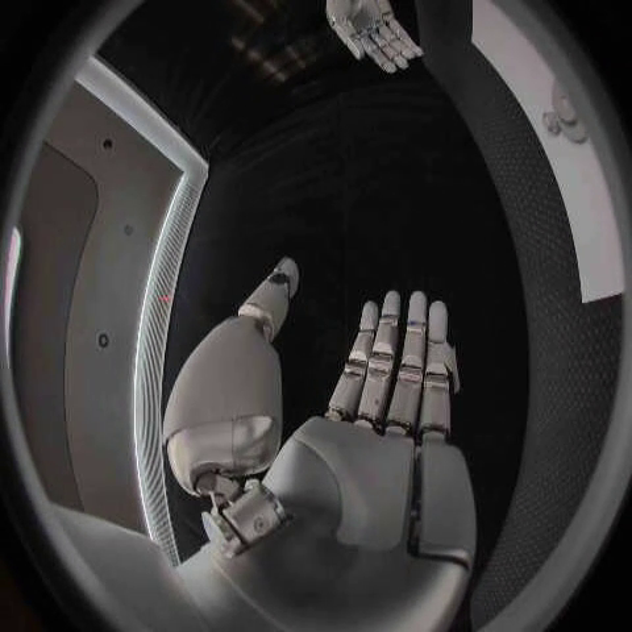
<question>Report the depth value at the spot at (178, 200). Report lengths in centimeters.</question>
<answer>133.7 cm</answer>
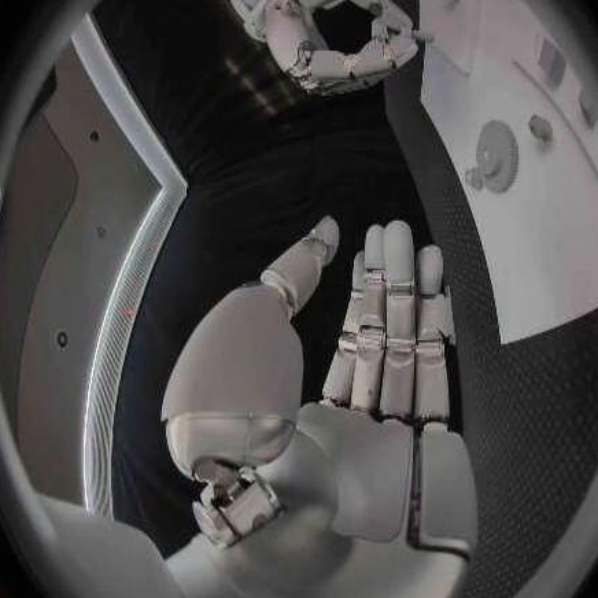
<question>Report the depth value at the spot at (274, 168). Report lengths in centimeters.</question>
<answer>109.2 cm</answer>
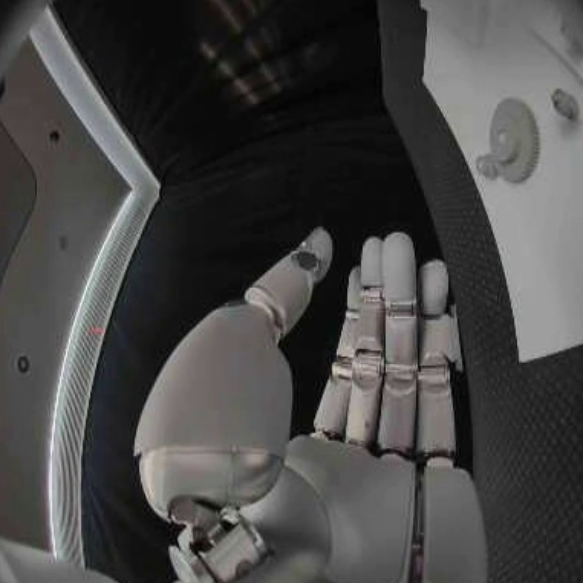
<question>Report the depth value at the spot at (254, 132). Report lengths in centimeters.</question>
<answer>120.7 cm</answer>
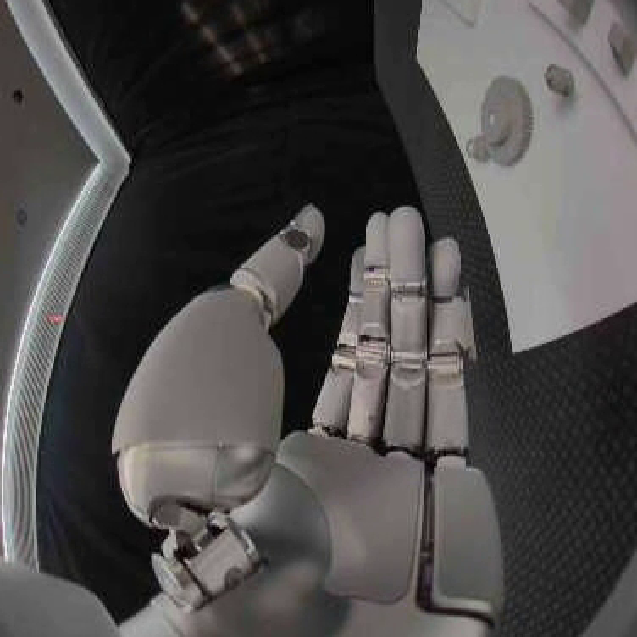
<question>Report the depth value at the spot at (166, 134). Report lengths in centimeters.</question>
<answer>117.1 cm</answer>
